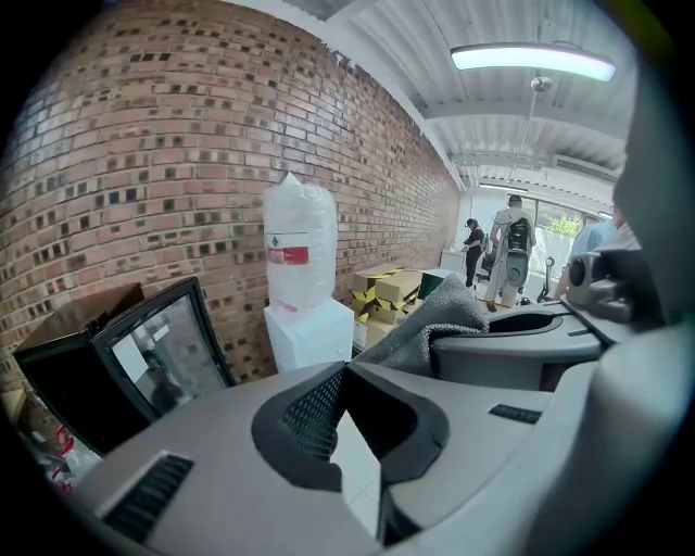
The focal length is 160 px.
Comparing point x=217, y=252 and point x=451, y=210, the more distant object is point x=451, y=210.
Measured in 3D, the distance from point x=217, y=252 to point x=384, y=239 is 1154mm.
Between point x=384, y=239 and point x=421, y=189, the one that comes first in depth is point x=384, y=239.
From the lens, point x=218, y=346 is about 448mm away.
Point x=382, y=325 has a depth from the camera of 775mm.
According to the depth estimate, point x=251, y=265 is 619mm from the camera.
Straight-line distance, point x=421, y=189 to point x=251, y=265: 1831mm.
